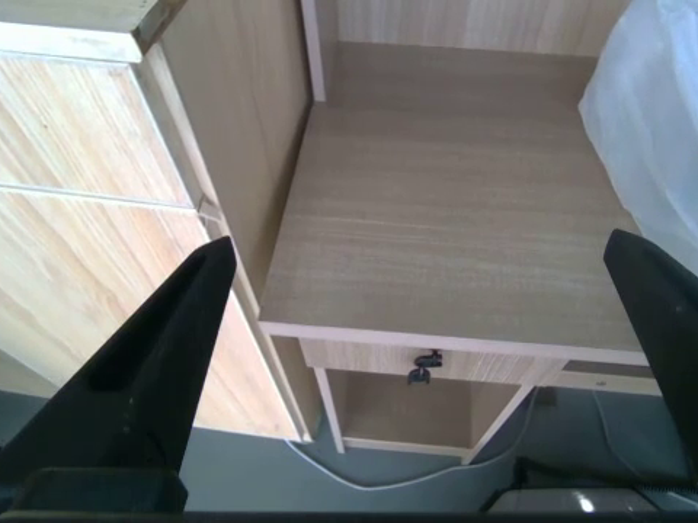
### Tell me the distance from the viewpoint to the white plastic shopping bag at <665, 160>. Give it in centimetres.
It's about 40.6 centimetres away.

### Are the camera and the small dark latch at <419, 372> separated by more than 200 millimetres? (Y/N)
Y.

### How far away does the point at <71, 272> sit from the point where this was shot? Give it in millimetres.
Somewhere near 491 millimetres.

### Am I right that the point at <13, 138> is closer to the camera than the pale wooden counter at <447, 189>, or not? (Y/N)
Y.

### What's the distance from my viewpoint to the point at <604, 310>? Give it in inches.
17.0 inches from the camera.

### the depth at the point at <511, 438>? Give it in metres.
That's 1.003 metres.

